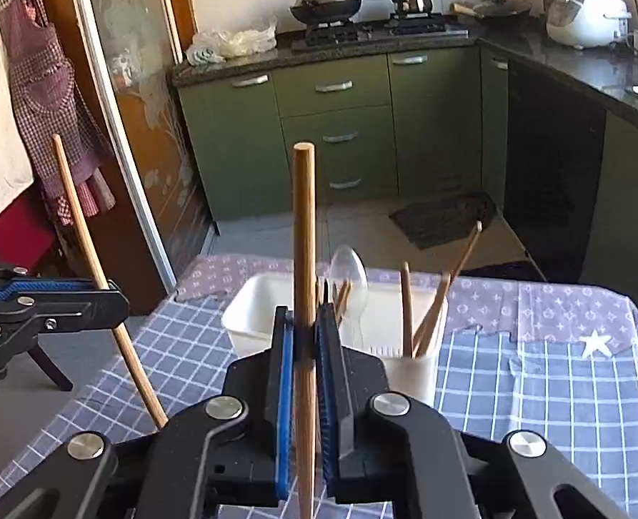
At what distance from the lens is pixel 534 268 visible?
5.044 feet

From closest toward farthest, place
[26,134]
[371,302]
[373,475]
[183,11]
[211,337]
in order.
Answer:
[373,475]
[371,302]
[211,337]
[26,134]
[183,11]

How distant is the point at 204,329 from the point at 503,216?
1.681 m

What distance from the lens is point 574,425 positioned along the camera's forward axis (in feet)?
1.098

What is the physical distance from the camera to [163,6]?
1.615 meters

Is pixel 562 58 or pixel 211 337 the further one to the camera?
pixel 562 58

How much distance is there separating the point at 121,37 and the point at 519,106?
140.0 centimetres

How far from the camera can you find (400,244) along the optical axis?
6.088 ft

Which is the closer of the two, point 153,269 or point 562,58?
point 562,58

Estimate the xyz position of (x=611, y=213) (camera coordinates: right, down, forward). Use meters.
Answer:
(0.737, -0.096, 0.924)

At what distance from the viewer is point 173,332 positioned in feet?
1.724

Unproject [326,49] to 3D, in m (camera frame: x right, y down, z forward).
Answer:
(0.038, -0.828, 1.608)

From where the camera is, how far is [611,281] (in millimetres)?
969

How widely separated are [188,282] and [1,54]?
1.064 m

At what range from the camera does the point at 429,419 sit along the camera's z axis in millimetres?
76

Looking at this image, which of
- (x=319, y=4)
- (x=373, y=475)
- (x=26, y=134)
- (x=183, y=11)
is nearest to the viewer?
(x=373, y=475)

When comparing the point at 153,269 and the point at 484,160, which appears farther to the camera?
the point at 484,160

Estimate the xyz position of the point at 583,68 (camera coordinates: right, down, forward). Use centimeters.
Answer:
(77.6, -52.7, 101.7)

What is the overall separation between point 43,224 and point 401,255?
1399 mm

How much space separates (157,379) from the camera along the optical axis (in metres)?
0.462

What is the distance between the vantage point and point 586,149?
0.992 m

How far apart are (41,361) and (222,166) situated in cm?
112.2

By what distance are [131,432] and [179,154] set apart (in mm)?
1530
